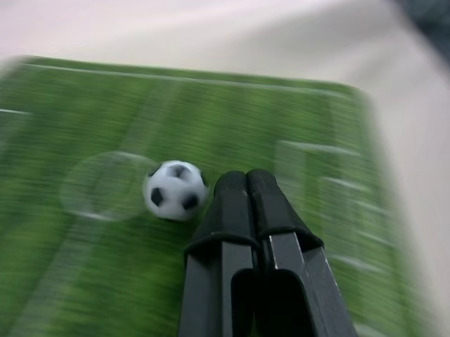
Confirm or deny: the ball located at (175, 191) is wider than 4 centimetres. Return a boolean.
False

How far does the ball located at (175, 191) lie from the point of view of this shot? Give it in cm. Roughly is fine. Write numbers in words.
Ten centimetres.

